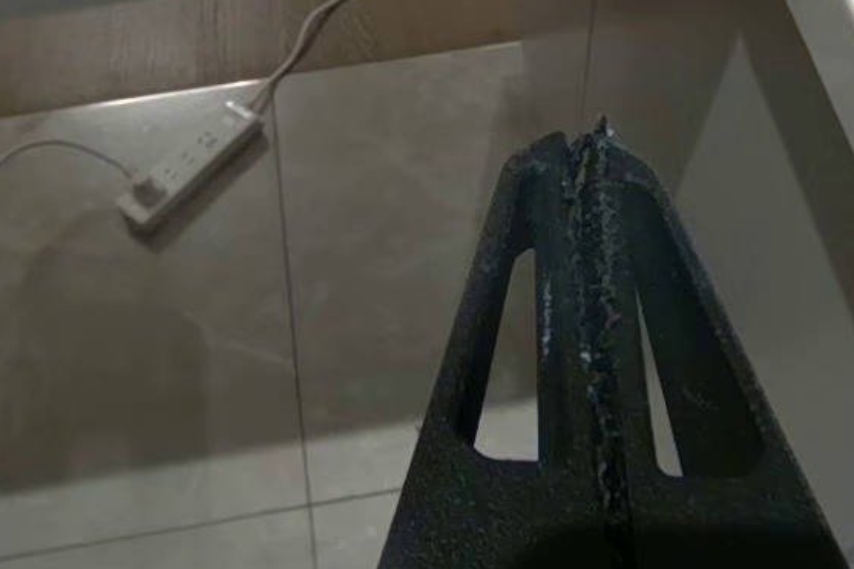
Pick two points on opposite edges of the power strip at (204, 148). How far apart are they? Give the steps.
Real size ≈ 20.7 cm
Edges: (127, 220), (247, 110)
Size in pixels = √((247 − 127)² + (220 − 110)²) = 163 px
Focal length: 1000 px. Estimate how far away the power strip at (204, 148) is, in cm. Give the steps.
Depth = focal length × real size / size in pixels = 1000 × 20.7 / 163 = 127.0 cm
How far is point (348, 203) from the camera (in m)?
1.25
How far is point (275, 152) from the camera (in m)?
1.29
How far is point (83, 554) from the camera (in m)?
1.05
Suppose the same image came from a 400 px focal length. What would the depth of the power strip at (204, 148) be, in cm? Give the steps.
Depth = focal length × real size / size in pixels = 400 × 20.7 / 163 = 50.8 cm
